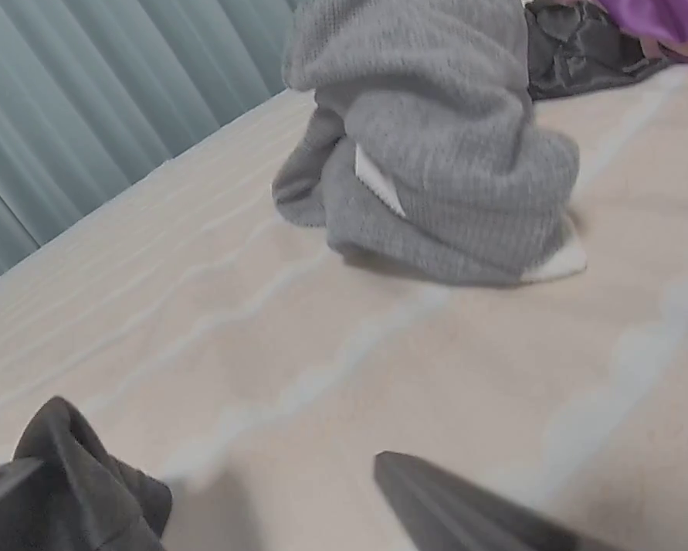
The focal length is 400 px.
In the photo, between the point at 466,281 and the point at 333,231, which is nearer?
the point at 466,281

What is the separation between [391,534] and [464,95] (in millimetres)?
142

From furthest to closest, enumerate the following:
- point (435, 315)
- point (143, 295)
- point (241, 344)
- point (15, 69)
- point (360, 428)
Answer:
1. point (15, 69)
2. point (143, 295)
3. point (241, 344)
4. point (435, 315)
5. point (360, 428)

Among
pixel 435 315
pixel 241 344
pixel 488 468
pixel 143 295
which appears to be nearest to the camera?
pixel 488 468

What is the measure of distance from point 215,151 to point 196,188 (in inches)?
8.72

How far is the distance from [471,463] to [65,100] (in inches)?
54.55

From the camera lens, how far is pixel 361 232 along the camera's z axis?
172mm

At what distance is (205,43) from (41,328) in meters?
1.117

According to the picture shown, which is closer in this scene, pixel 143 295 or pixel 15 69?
pixel 143 295

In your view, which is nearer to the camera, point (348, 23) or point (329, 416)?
point (329, 416)

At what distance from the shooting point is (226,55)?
44.89 inches

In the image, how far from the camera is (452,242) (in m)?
0.152

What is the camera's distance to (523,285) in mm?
149

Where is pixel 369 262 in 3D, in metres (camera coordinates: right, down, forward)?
(0.012, -0.006, 0.197)

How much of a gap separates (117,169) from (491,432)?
134.1 cm

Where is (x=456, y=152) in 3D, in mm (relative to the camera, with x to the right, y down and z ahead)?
(40, -41, 141)

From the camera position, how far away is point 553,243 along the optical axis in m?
0.145

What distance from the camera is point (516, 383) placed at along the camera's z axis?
0.120 metres

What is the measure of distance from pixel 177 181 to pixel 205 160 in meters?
0.071

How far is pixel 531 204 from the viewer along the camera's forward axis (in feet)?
0.439

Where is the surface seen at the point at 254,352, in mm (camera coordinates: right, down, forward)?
(-39, 35, 176)

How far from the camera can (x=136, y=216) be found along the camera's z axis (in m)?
0.539

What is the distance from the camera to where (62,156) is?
1.043 m
